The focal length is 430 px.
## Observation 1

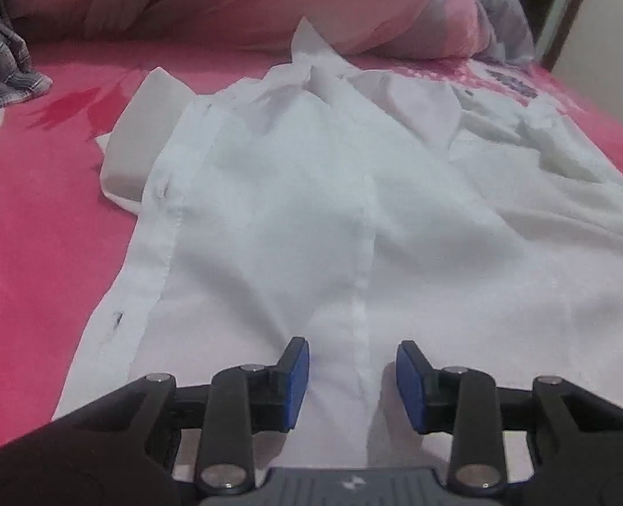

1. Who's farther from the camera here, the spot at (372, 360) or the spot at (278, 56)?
the spot at (278, 56)
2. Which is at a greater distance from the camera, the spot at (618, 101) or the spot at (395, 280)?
the spot at (618, 101)
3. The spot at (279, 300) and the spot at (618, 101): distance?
80.6 inches
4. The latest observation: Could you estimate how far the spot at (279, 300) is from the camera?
6.7 inches
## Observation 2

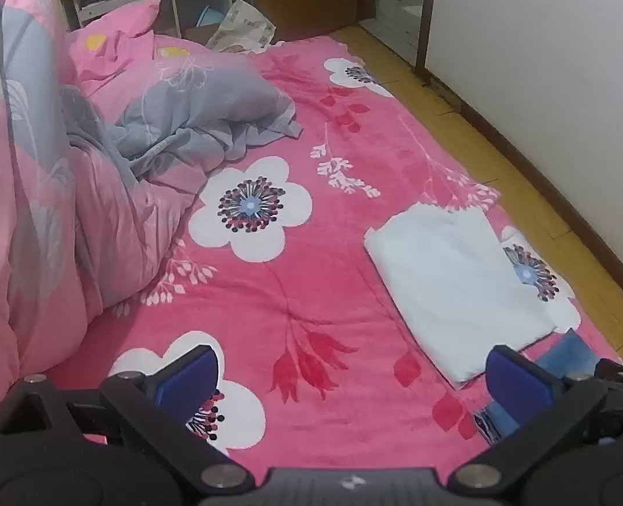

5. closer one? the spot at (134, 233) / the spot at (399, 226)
the spot at (134, 233)
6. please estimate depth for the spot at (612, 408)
3.0 inches
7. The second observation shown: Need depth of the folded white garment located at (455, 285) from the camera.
26.5 inches
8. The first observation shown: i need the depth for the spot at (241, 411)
3.2 inches
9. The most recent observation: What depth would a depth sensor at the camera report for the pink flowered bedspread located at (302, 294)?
28.3 inches
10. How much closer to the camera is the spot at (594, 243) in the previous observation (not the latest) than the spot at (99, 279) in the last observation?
16.6 inches
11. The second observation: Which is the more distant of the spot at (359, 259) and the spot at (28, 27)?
the spot at (359, 259)
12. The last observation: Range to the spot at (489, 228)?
30.5 inches
